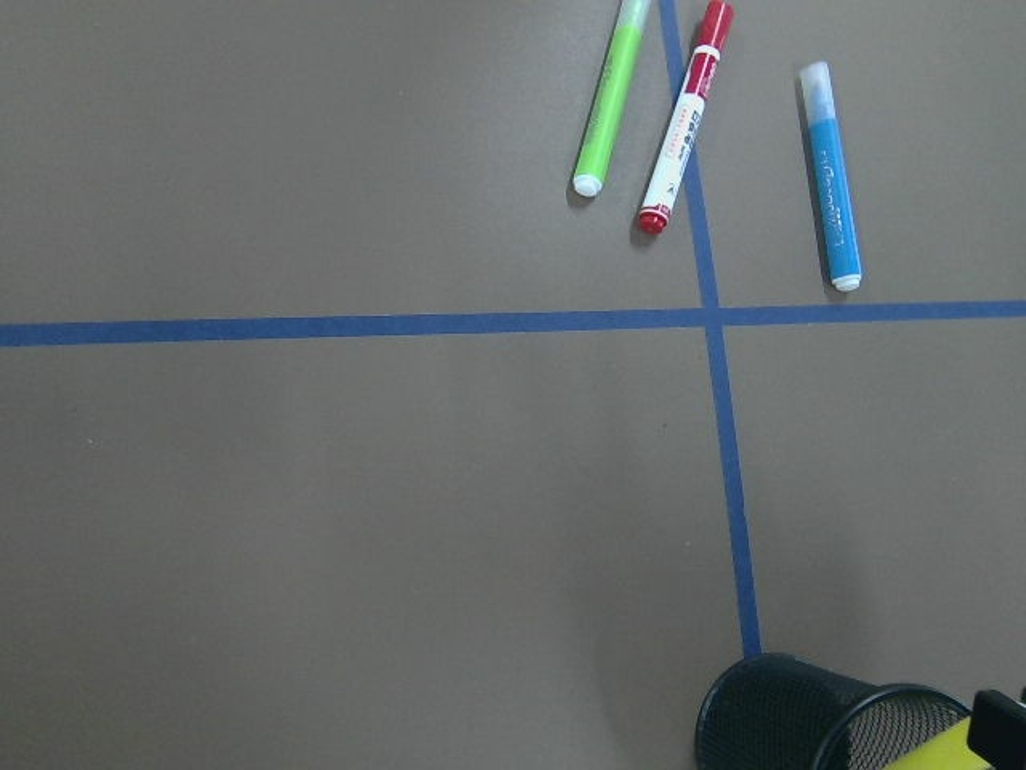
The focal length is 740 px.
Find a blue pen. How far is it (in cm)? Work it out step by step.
Position in the image: (824, 132)
Edge pixels: (814, 62), (848, 291)
Size in pixels = sqrt((848 - 814)^2 + (291 - 62)^2) = 232 px
Real size: about 13.6 cm
Distance from the camera = focal length * real size / size in pixels = 740 * 13.6 / 232 = 43.4 cm
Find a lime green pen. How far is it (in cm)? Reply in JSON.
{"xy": [618, 71], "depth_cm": 39.8}
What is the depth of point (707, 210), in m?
0.408
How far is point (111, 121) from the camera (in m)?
0.351
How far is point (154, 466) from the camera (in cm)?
32.9
